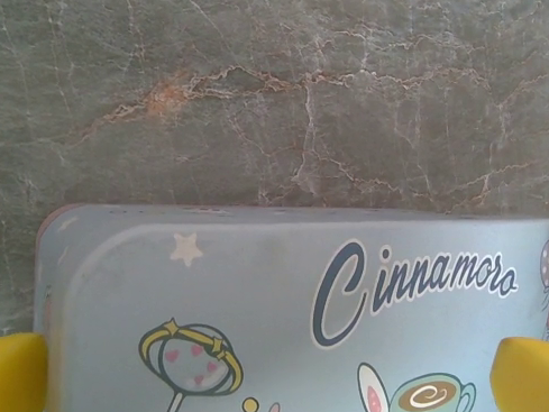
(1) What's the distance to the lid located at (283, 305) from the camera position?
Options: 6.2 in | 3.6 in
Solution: 3.6 in
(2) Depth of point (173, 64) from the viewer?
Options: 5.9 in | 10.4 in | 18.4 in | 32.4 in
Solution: 5.9 in
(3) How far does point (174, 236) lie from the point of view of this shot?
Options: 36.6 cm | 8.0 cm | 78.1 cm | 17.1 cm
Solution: 8.0 cm
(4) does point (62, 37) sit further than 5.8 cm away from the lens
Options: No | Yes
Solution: Yes
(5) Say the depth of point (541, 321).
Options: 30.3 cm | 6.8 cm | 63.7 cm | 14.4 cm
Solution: 14.4 cm
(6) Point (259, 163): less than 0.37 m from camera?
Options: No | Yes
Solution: Yes
